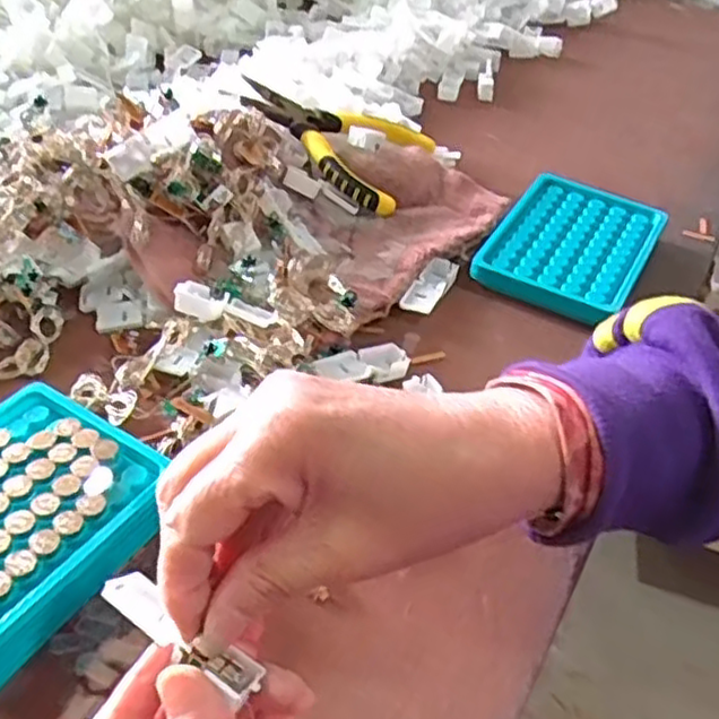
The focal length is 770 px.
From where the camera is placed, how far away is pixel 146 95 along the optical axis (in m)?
0.680

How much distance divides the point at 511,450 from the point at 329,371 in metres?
0.194

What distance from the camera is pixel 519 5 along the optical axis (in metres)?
0.829

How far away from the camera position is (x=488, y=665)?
1.027 ft

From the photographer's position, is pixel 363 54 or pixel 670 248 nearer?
pixel 670 248

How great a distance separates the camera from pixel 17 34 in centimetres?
66.7

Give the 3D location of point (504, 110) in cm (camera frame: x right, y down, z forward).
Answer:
(13.1, -22.5, 69.3)

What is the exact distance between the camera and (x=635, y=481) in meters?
0.247

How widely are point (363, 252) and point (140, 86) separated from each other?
31.3 centimetres

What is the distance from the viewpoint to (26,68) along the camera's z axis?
651 millimetres

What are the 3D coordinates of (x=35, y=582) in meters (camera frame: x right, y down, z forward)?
(-0.125, 0.086, 0.296)

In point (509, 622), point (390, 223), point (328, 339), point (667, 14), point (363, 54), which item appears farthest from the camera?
point (667, 14)

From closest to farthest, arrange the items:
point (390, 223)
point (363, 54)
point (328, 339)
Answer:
point (328, 339), point (390, 223), point (363, 54)

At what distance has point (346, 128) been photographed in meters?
0.575

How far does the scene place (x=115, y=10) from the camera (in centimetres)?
72.3

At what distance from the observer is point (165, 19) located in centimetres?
74.4

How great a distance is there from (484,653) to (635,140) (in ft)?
1.671

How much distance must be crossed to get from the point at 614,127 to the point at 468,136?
0.132 m

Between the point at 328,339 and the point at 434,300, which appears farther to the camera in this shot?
the point at 434,300

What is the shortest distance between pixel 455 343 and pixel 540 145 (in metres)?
0.264

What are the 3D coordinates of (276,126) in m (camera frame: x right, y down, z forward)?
(-0.061, -0.171, 0.563)

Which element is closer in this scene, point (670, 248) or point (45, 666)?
point (45, 666)

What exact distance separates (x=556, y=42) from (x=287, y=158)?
1.263 ft
